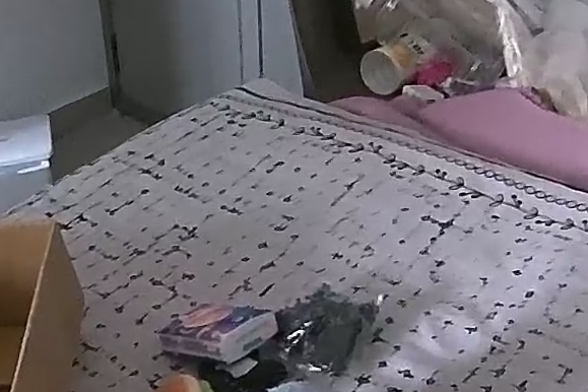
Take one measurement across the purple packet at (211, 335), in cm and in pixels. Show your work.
Real size ≈ 8.5 cm
Edges: (158, 335), (275, 335)
Size in pixels = 275 - 158 = 117 px
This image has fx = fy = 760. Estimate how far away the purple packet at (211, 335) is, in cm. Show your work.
Depth = focal length * real size / size in pixels = 760 * 8.5 / 117 = 55.2 cm
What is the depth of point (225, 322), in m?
0.523
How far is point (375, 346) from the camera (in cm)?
54.1
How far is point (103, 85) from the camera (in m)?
1.921
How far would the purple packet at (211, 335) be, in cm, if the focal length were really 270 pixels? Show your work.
Depth = focal length * real size / size in pixels = 270 * 8.5 / 117 = 19.6 cm
